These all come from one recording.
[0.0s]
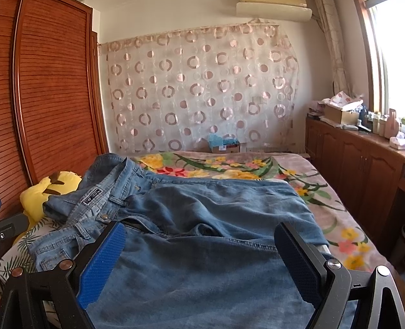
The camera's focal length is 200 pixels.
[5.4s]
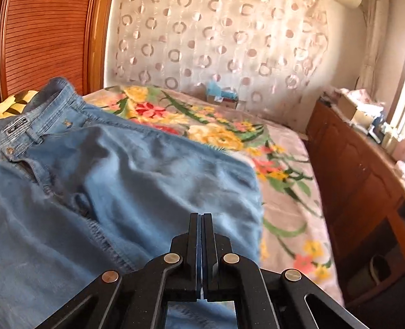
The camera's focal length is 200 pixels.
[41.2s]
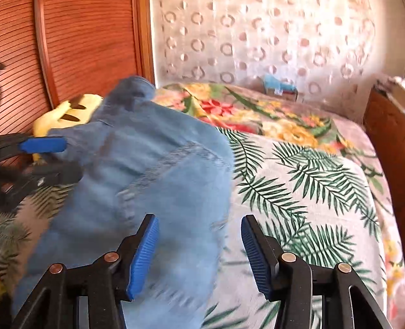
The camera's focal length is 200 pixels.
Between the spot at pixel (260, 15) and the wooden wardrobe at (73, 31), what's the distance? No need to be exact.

164 cm

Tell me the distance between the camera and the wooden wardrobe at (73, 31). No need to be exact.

63 cm

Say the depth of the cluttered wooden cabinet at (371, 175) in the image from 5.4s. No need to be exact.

98 cm

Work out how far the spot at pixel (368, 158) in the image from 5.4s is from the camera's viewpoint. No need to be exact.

104 cm

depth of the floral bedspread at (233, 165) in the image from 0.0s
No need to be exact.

113 cm

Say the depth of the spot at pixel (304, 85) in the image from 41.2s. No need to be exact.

174 cm

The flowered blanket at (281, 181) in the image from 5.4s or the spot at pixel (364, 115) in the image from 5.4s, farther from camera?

The spot at pixel (364, 115) in the image from 5.4s

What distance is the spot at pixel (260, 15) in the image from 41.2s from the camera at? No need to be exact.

152 cm

